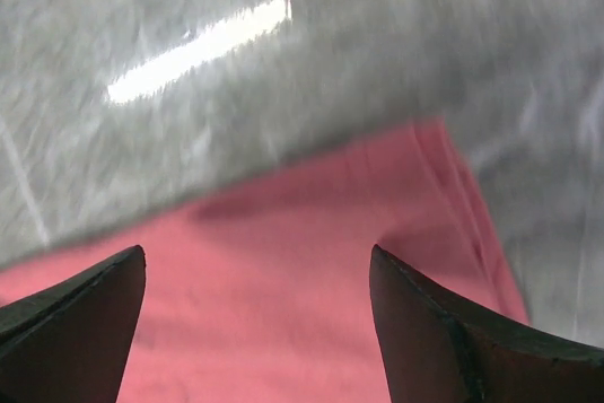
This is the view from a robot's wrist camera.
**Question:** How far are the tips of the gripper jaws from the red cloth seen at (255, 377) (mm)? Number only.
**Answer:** 90

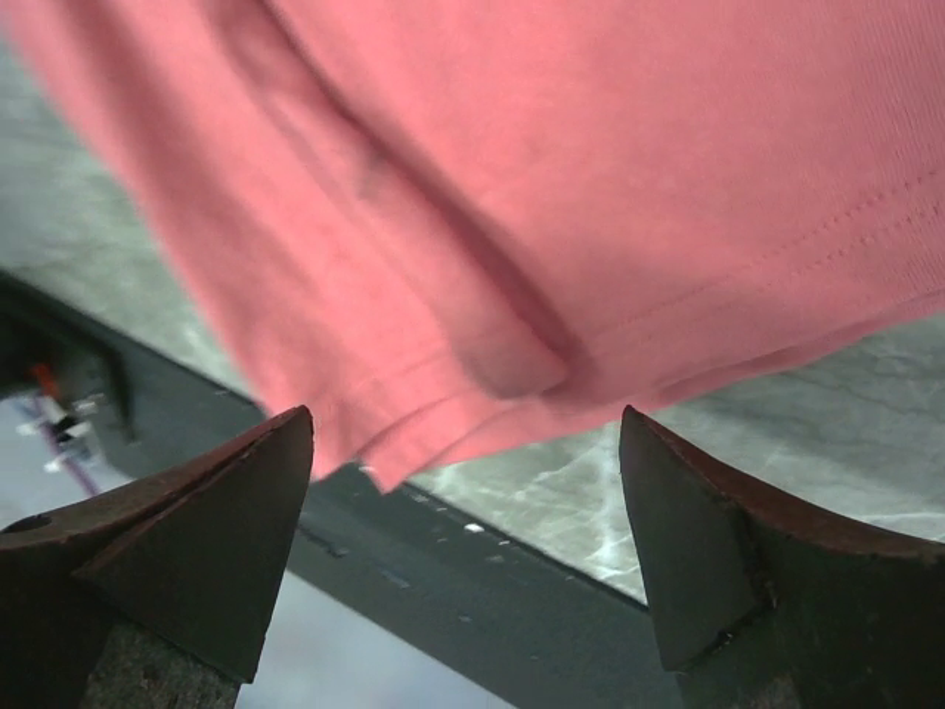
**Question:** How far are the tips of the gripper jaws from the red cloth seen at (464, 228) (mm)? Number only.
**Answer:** 53

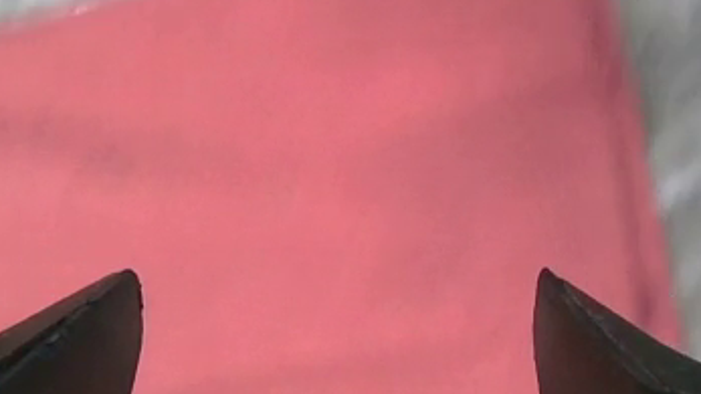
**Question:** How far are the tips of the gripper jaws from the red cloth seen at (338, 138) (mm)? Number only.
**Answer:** 97

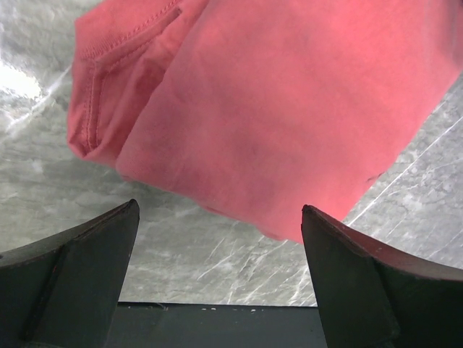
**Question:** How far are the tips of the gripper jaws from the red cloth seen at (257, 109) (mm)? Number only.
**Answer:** 61

